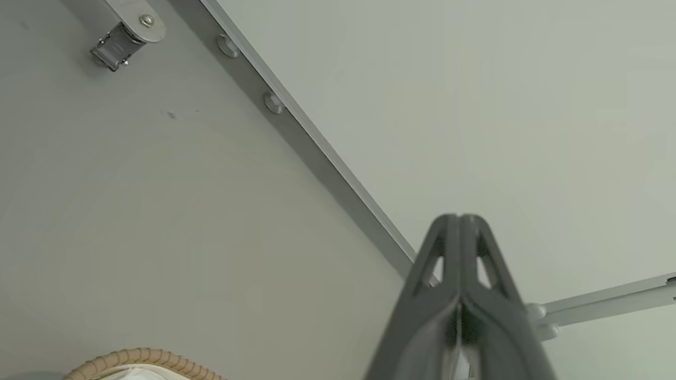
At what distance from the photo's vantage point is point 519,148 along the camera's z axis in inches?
26.50

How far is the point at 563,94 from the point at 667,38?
0.472 feet

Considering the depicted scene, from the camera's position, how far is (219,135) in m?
0.737

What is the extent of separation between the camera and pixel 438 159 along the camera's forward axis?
0.732m

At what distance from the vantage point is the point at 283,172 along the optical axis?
0.805 meters

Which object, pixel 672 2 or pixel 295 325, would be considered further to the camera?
pixel 295 325

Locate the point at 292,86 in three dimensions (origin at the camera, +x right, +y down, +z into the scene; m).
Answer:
(-0.064, -0.154, 0.743)

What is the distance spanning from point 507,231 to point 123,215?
0.561 metres

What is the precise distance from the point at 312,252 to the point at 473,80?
1.235 ft

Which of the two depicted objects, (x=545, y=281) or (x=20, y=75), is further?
(x=545, y=281)

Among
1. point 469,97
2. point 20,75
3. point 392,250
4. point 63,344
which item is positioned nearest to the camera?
point 63,344

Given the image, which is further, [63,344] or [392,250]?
[392,250]

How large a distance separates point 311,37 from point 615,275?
645 mm

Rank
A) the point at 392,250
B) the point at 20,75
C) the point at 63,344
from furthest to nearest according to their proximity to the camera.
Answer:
the point at 392,250, the point at 20,75, the point at 63,344

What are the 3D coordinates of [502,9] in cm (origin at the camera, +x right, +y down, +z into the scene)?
(20.7, -23.1, 57.8)

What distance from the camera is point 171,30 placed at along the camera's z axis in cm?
74.3

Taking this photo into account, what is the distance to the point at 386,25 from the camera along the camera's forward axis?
0.642 meters

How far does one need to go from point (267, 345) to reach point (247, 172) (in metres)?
0.260

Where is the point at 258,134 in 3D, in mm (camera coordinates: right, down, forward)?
(-122, -88, 800)

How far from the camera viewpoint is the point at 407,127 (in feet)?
2.359

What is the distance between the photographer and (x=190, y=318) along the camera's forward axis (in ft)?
1.927

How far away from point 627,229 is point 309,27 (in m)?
0.585

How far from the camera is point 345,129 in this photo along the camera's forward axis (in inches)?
29.73
